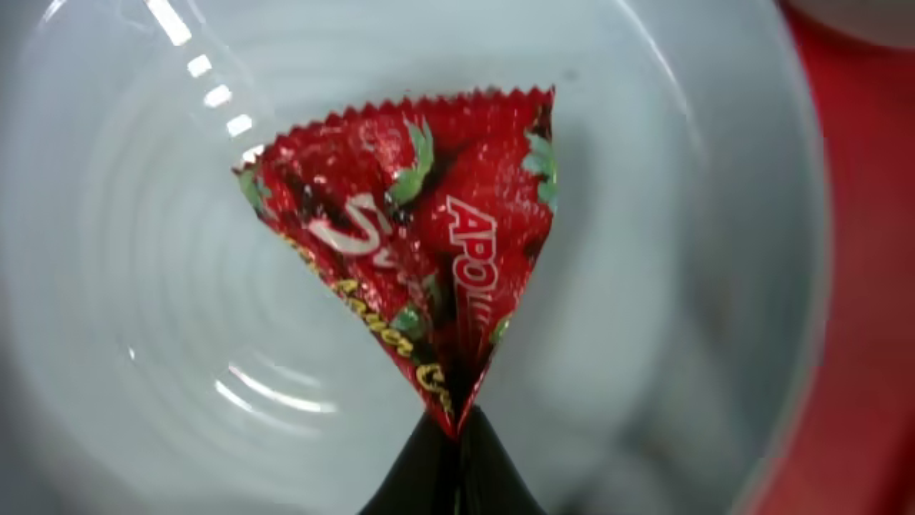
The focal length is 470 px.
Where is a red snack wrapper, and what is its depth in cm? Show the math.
Pixel: (415, 265)
Edges: (346, 303), (551, 125)
Apparent size = √((551 - 346)² + (303 - 125)²) = 271 px
Actual size ≈ 4.7 cm
Distance = focal length × actual size / apparent size = 470 × 4.7 / 271 = 8.2 cm
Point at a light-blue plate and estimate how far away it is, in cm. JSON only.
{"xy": [157, 286], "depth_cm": 10.4}
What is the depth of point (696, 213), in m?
0.096
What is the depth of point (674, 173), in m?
0.094
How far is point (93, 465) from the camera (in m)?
0.112
